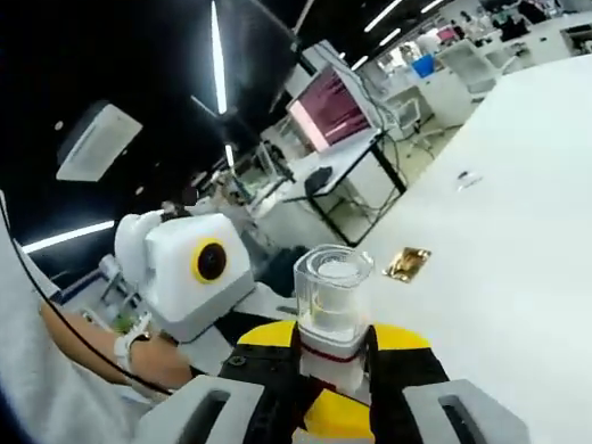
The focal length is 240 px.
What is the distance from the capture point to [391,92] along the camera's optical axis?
281.7cm

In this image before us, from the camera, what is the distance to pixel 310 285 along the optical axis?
0.092 metres

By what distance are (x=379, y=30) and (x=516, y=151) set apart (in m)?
5.607

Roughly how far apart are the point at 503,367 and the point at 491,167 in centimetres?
36.4

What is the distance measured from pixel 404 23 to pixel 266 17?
547.8cm

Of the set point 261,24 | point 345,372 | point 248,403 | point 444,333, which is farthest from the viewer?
point 261,24

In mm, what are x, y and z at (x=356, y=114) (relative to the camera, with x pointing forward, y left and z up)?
(600, -161, 296)

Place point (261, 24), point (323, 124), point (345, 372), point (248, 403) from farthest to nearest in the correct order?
point (323, 124) → point (261, 24) → point (345, 372) → point (248, 403)

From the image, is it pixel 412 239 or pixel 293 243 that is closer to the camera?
pixel 412 239

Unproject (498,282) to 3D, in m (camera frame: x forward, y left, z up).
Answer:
(0.189, -0.217, -0.071)

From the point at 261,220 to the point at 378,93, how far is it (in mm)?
2865

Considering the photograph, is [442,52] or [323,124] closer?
[323,124]

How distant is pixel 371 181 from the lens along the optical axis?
1.918m

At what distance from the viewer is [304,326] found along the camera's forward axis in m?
0.097

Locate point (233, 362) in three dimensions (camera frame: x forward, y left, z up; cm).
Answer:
(6.8, 2.2, -4.6)

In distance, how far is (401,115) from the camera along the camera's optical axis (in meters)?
2.412

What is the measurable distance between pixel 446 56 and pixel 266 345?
2.119 m

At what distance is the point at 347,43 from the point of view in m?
4.110

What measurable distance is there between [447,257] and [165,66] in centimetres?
289.5

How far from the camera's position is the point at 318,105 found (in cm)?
69.9

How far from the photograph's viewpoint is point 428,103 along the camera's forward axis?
2.247 m

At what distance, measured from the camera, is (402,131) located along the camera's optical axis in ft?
8.471
